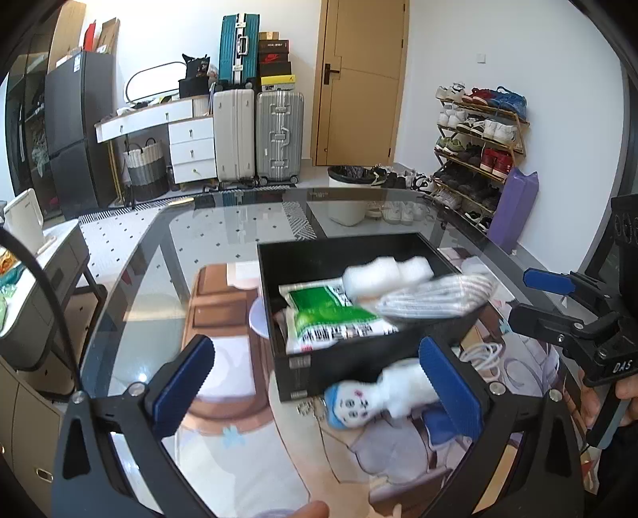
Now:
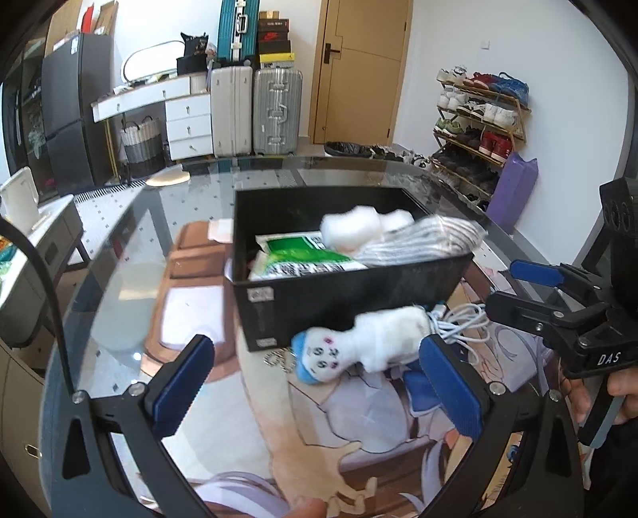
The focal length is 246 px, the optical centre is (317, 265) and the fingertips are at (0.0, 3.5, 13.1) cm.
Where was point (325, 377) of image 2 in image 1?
[355, 425]
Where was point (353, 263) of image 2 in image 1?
[380, 323]
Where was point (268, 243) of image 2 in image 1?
[292, 295]
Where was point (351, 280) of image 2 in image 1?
[380, 342]
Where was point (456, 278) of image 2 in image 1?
[471, 323]
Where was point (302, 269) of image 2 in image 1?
[335, 333]
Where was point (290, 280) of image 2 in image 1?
[327, 348]
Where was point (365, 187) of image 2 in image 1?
[383, 235]
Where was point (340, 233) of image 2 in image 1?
[362, 285]
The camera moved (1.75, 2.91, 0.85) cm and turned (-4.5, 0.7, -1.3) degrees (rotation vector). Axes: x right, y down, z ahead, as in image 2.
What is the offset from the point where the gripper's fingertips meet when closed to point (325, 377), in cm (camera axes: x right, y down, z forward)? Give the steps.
Match in image 1: (355, 425)
Lens distortion: too large to triangulate
Depth ≈ 14.5 cm
Right of the camera ≈ 0.5 cm
Down from the camera ≈ 7.2 cm
Offset = (right, down, depth) − fingertips = (0.5, 7.2, 14.5) − (0.0, 3.5, 13.1) = (0.5, 3.7, 1.4) cm
Between the fingers? no
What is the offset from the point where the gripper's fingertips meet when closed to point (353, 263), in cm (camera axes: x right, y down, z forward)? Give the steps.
Match in image 1: (380, 323)
Lens distortion: small
With the camera's turn undone = (380, 323) rotated by (4.5, -0.7, 1.3) degrees = (375, 304)
Shift in y = 304 − 263 = 41 px
Pixels from centre = 304 − 265 = 39 px
Depth = (focal length × move down − pixels from centre × move ahead) / shift = (246 × 2.91 − 39 × 0.85) / 41 = (715.86 − 33.15) / 41 = 682.71 / 41 = 16.7 cm
Right of the camera = (x − centre x) × depth / focal length = (353 − 317) × 16.7 / 246 = 2.4 cm
Down from the camera = (y − centre y) × depth / focal length = (263 − 265) × 16.7 / 246 = -0.1 cm
Offset = (right, down, depth) − fingertips = (2.4, -0.1, 16.7) − (0.0, 3.5, 13.1) = (2.4, -3.6, 3.6) cm
Between the fingers? no
